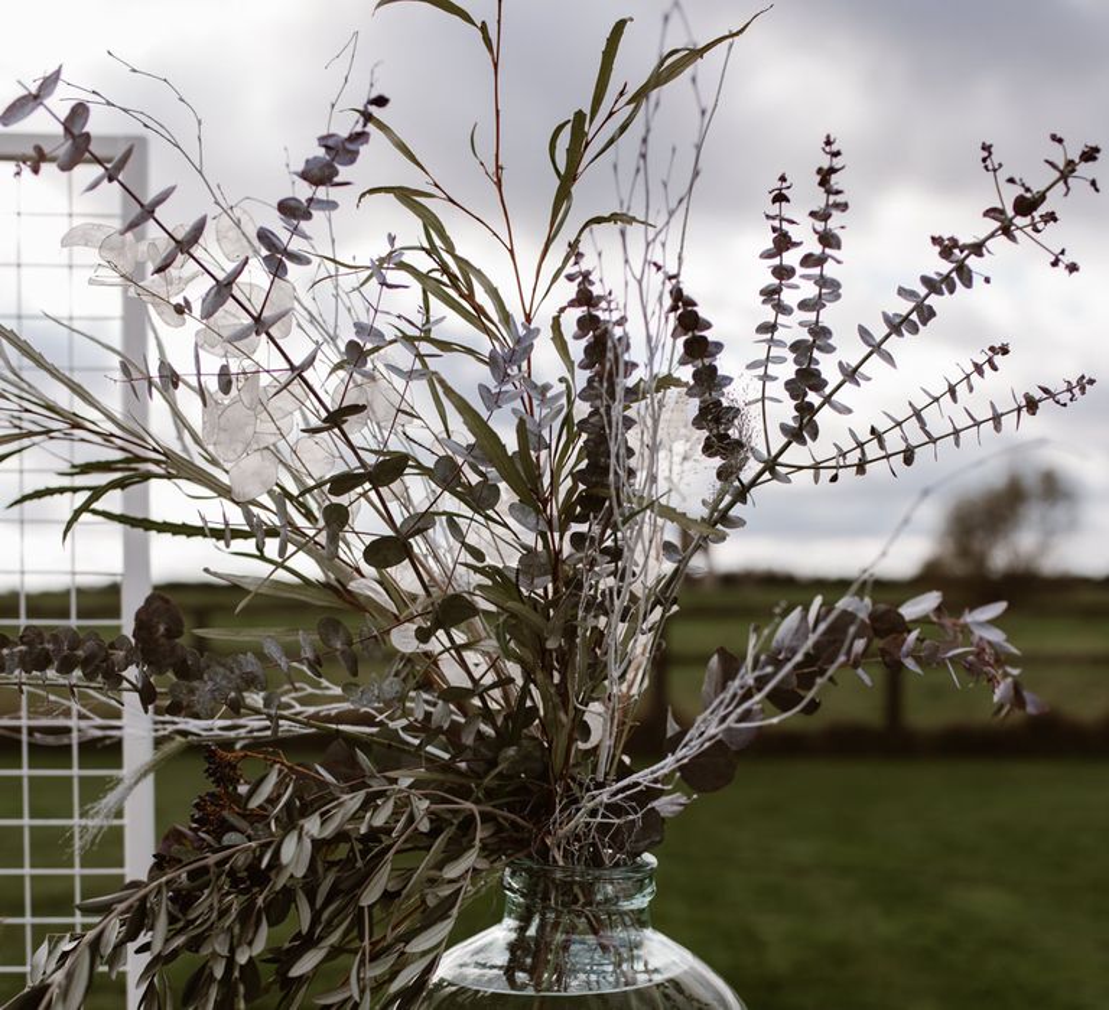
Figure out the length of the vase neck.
approx. 0.11 m
